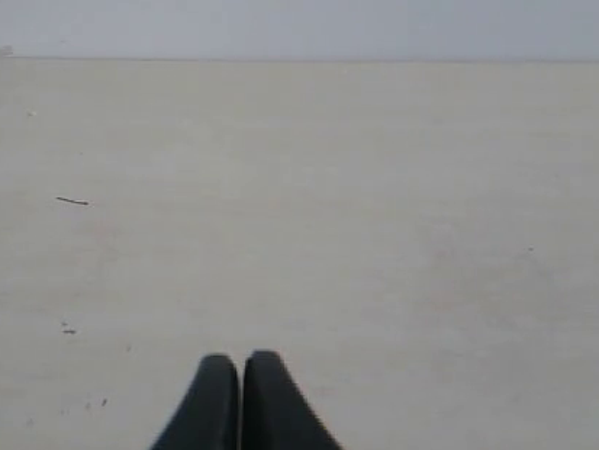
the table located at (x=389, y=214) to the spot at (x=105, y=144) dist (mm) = 202
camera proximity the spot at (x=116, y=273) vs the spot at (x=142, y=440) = spot at (x=142, y=440)
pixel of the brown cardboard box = no brown cardboard box in view
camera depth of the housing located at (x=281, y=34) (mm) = not in this picture
